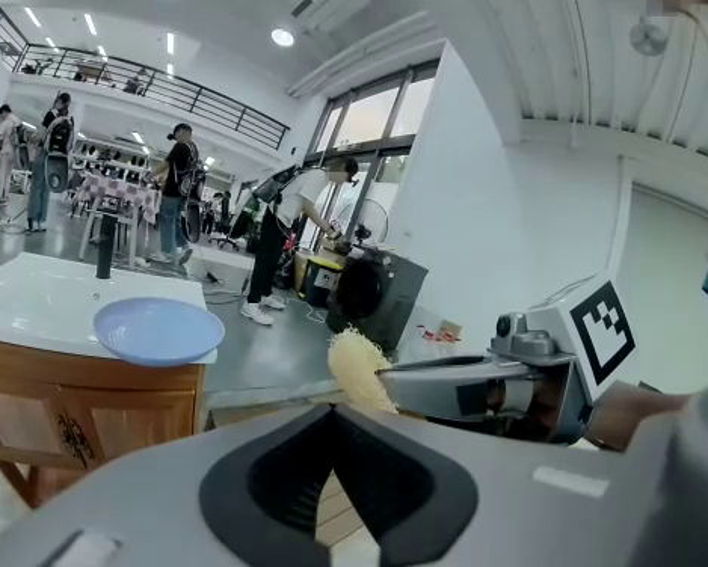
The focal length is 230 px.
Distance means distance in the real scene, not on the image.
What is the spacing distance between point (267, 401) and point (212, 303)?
101.5 cm

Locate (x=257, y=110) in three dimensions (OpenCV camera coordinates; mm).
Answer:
(-2125, -4055, 4308)

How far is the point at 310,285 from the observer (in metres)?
2.547

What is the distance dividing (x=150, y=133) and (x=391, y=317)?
5663 mm

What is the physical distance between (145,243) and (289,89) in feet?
16.462

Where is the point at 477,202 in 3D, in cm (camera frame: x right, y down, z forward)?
(116.3, -75.8, 198.2)

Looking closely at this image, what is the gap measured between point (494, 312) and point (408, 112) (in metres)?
3.130

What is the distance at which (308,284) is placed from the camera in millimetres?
2580

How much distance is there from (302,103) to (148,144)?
11.960 ft

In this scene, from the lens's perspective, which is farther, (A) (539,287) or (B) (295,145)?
(B) (295,145)

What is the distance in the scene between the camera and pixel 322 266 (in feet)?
8.291

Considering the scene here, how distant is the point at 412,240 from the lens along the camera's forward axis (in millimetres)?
2459

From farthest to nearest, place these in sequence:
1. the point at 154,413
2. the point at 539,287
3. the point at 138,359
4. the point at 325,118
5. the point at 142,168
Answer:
the point at 325,118, the point at 142,168, the point at 539,287, the point at 154,413, the point at 138,359

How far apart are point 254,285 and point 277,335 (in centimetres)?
42.3

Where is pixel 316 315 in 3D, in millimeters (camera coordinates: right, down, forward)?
(-386, 335, 2304)

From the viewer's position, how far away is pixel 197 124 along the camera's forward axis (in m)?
3.574

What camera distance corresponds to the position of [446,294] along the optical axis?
6.920 ft

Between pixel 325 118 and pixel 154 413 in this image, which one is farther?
pixel 325 118

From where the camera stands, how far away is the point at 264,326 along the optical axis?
1615mm

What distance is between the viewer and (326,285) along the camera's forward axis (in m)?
2.594

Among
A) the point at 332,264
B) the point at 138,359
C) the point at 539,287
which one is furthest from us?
the point at 332,264

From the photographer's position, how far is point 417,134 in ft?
8.331

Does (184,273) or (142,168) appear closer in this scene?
(184,273)
